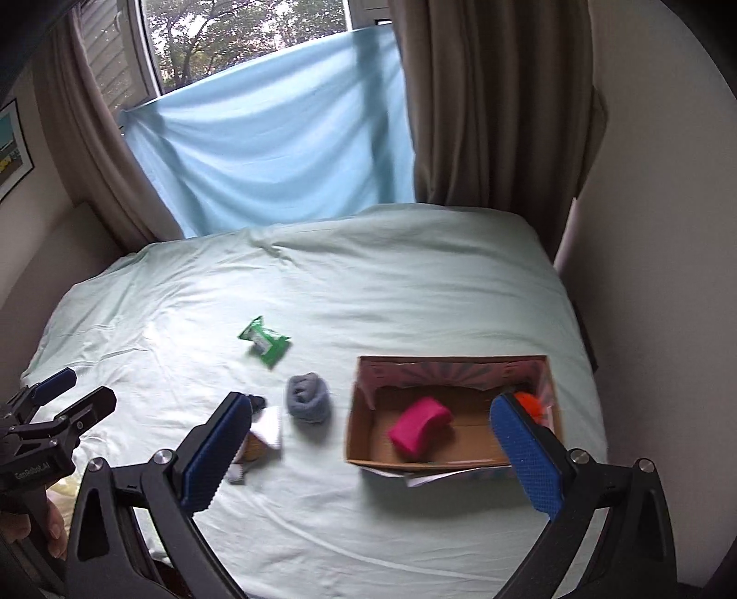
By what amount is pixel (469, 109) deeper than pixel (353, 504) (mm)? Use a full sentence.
Subtracting the depth of pixel (353, 504) from that of pixel (469, 109) gives 176 mm.
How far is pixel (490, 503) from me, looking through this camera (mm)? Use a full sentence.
The photo places pixel (490, 503) at a depth of 346 mm.
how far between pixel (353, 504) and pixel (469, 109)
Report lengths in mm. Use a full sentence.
Pixel (353, 504) and pixel (469, 109) are 911 mm apart.
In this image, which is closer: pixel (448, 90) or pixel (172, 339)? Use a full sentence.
When pixel (448, 90) and pixel (172, 339) are compared by distance to the camera, the closer is pixel (448, 90).
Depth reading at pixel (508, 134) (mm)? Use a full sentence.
Relative to the camera, pixel (508, 134) sits at a depth of 623 mm.
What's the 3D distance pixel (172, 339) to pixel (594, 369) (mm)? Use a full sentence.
The direct distance between pixel (172, 339) and pixel (594, 369) works out to 1221 mm.
